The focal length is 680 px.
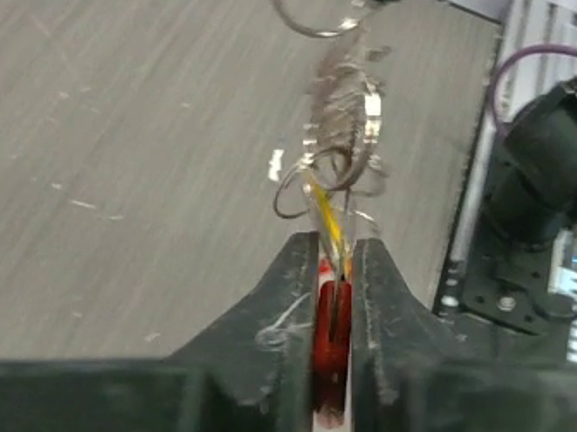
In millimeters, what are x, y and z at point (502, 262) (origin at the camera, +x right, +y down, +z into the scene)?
(169, 37, 527)

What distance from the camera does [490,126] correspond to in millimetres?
606

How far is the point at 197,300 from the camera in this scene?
0.48 metres

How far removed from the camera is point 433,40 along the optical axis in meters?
0.66

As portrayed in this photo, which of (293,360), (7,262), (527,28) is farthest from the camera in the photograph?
(527,28)

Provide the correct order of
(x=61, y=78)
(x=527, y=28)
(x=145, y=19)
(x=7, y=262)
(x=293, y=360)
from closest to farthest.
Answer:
(x=293, y=360) → (x=7, y=262) → (x=61, y=78) → (x=145, y=19) → (x=527, y=28)

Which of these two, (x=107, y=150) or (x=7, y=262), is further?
(x=107, y=150)

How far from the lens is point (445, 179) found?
571 mm

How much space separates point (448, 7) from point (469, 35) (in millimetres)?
41

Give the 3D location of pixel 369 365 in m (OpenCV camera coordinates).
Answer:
(0.010, 0.018, 0.080)

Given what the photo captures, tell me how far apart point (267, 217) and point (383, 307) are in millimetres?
422

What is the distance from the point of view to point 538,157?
17.61 inches

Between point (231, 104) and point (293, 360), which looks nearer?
point (293, 360)

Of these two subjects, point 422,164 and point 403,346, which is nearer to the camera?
point 403,346

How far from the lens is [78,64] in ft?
1.86

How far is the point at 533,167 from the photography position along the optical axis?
0.45m

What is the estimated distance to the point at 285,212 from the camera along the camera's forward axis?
0.53 m

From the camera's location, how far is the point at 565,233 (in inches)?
21.96

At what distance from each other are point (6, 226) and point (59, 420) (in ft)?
1.59

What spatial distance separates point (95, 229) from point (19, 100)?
0.13 m

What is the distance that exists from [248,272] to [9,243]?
0.541 feet

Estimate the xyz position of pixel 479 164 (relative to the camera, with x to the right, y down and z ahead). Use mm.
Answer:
(167, -45, 577)

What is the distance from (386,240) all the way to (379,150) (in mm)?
88
